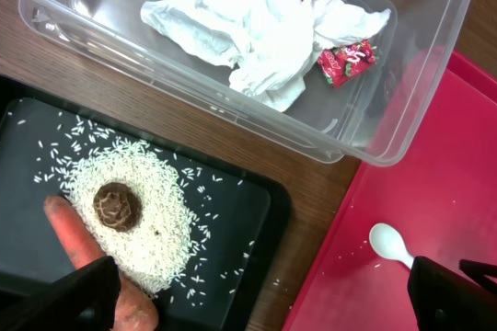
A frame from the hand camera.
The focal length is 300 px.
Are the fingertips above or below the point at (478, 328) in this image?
above
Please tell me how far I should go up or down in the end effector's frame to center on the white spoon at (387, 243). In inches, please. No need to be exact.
6 down
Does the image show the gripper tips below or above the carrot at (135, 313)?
above
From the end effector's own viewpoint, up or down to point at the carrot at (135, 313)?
down
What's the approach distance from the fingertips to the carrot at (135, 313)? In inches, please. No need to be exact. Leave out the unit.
4
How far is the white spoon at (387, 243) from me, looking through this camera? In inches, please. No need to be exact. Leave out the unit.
13
